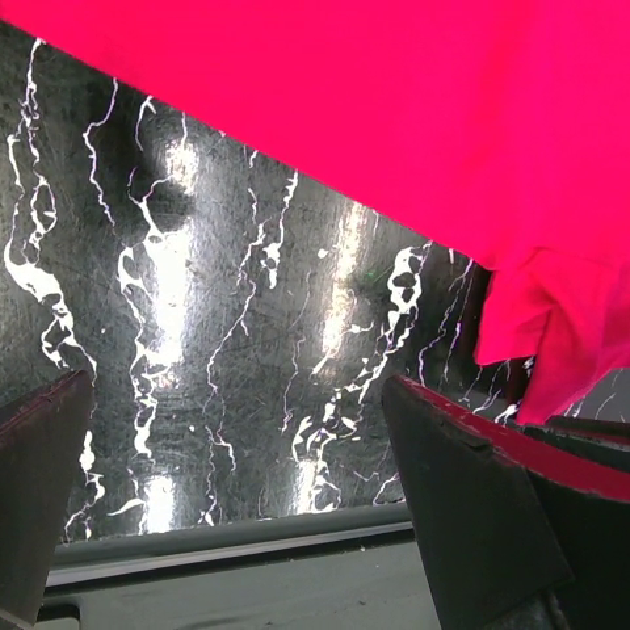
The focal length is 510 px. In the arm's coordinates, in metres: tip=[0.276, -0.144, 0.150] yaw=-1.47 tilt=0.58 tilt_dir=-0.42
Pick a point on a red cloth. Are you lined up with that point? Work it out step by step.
Red cloth: at (494, 124)
Going straight down, the gripper lands at: (159, 264)
Offset right in the image: about 0.194 m
Offset up in the image: about 0.072 m
Image right, in the arm's axes = (cos(yaw), sin(yaw)) = (cos(-1.47), sin(-1.47)) = (0.101, -0.995)
Image up, in the arm's axes = (-sin(yaw), cos(yaw)) = (0.995, 0.101)
Move = offset right * image right + offset up * image up = 0.194 * (0.101, -0.995) + 0.072 * (0.995, 0.101) = (0.091, -0.186) m
Target = tip + move = (0.276, -0.144) + (0.091, -0.186) = (0.367, -0.330) m
Distance to move = sqrt(0.091^2 + (-0.186)^2) = 0.207 m
Lined up (within 0.02 m)? 0.207 >= 0.02, so no
